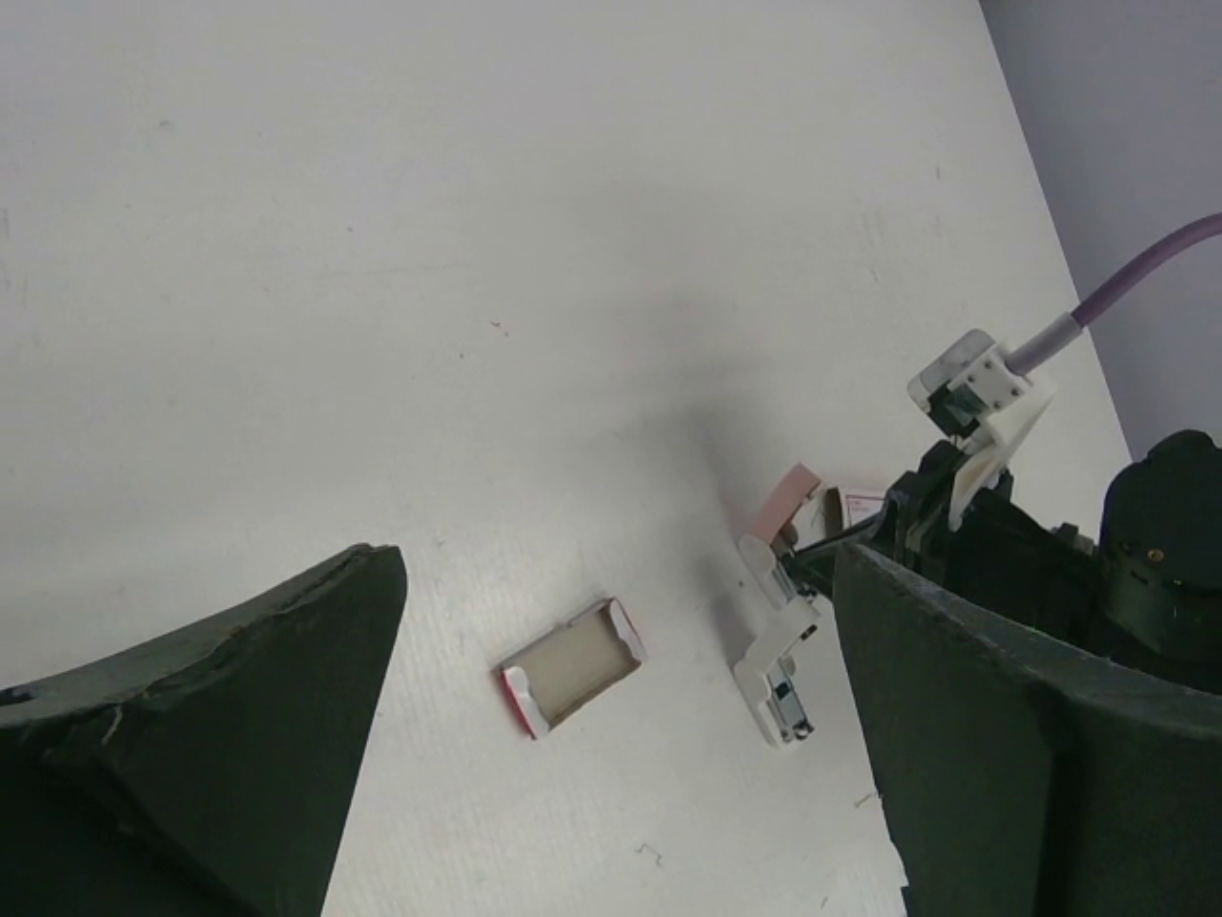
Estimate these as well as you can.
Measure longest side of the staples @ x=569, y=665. 7.6 cm.
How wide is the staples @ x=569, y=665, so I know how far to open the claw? 4.2 cm.
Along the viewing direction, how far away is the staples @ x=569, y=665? 38.2 cm.
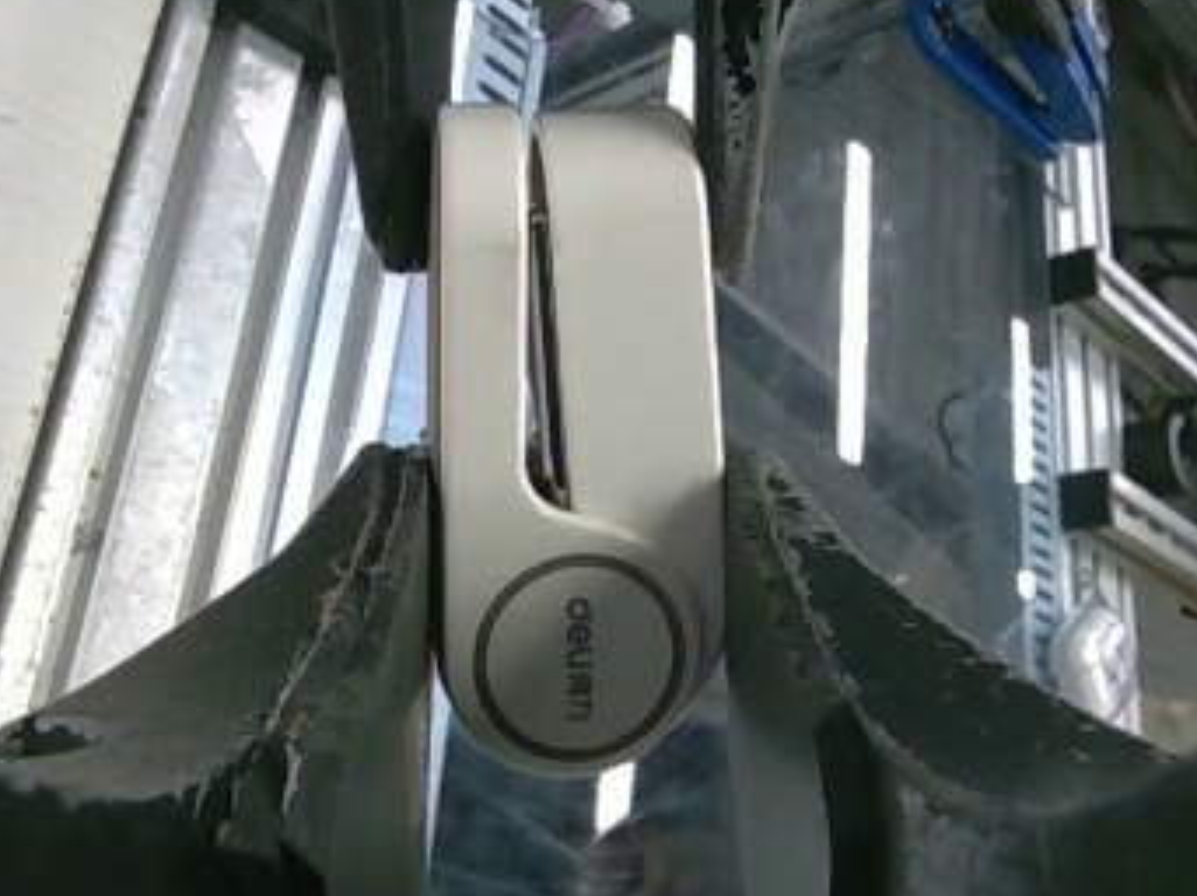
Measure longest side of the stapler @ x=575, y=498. 6.4 cm.
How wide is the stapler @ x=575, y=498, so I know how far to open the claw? 2.8 cm.
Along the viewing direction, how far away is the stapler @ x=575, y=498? 13.0 cm.
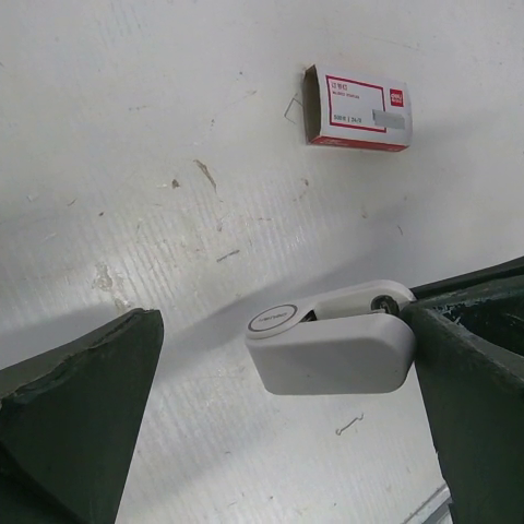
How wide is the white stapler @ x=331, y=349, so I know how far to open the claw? 3.9 cm.
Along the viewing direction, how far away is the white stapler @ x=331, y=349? 14.4 cm.
